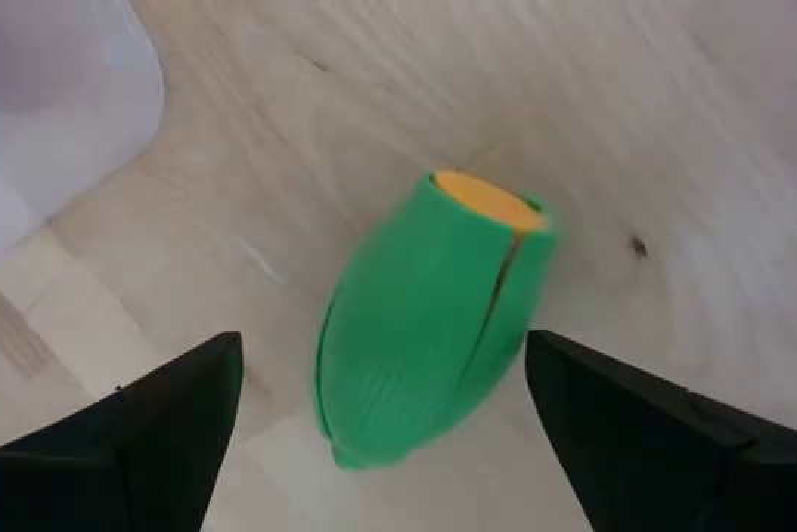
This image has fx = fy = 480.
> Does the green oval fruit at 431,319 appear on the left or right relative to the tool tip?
Right
